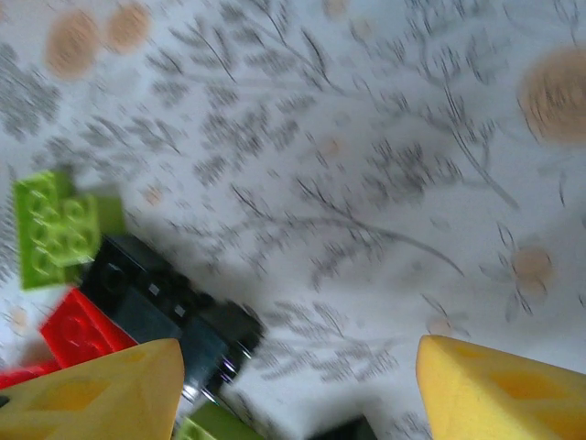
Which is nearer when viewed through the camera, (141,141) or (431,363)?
(431,363)

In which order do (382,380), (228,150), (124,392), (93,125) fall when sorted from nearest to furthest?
(124,392), (382,380), (228,150), (93,125)

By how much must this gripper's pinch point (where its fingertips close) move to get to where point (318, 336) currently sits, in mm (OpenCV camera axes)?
(9, 16, 65)

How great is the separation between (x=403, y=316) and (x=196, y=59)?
16.1 cm

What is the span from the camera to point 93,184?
202 millimetres

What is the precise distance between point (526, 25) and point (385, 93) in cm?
5.8

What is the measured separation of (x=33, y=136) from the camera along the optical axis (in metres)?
0.219

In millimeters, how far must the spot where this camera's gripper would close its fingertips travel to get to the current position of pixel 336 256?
70

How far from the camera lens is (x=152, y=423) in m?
0.076

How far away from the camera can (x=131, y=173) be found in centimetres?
19.4

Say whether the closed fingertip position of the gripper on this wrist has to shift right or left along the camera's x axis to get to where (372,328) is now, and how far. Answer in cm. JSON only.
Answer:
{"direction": "right", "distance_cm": 3.1}

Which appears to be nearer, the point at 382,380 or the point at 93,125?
the point at 382,380

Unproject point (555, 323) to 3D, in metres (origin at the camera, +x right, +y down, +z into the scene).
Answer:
(0.097, 0.038, 0.131)

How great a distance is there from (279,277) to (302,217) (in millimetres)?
29

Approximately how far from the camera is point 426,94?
149mm

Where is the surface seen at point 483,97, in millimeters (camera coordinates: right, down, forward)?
(76, -49, 142)

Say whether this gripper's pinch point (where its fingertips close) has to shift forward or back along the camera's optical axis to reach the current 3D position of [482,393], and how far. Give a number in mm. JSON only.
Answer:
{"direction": "back", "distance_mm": 30}

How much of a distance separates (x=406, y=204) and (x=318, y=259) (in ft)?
0.148

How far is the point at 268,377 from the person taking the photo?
0.540 feet

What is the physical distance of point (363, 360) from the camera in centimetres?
15.2

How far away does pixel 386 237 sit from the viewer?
0.152m

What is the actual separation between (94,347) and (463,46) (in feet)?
0.704

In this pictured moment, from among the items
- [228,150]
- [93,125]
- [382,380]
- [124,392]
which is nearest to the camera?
[124,392]

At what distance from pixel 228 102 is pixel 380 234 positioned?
0.323 ft

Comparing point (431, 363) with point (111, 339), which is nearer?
point (431, 363)

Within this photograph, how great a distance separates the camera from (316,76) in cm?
16.4

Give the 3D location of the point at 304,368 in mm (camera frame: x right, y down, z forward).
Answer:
(4, 67, 160)
